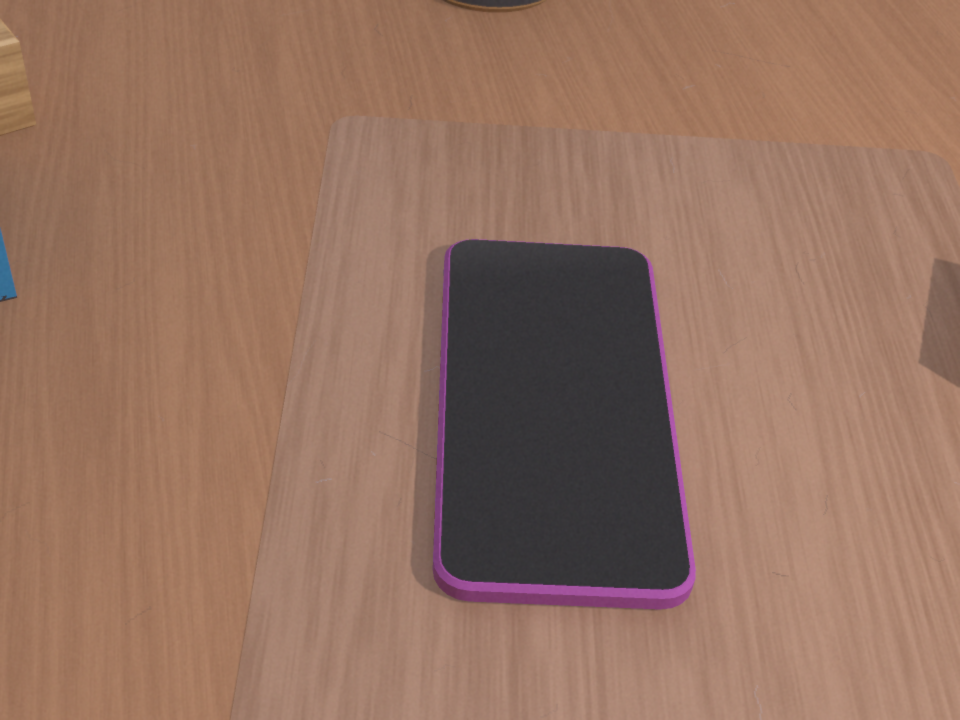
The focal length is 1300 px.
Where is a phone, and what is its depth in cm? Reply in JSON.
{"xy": [557, 431], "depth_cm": 40.3}
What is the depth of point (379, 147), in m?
0.520
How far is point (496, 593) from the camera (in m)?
0.361
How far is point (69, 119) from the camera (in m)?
0.520
